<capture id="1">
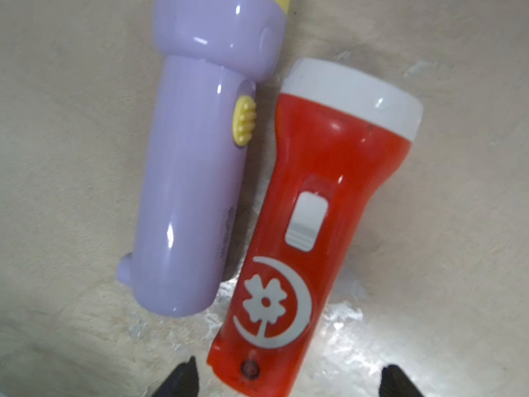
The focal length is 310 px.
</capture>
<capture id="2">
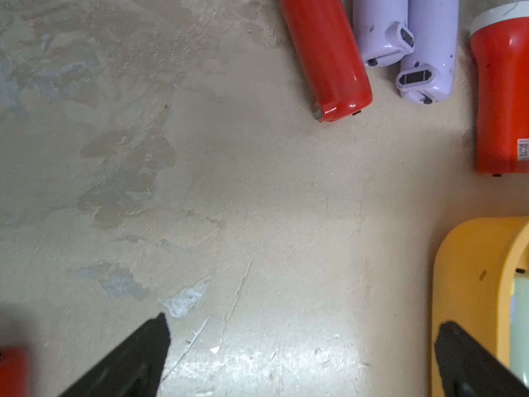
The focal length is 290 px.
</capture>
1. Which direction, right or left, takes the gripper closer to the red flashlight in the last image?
right
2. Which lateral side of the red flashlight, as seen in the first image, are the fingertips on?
left
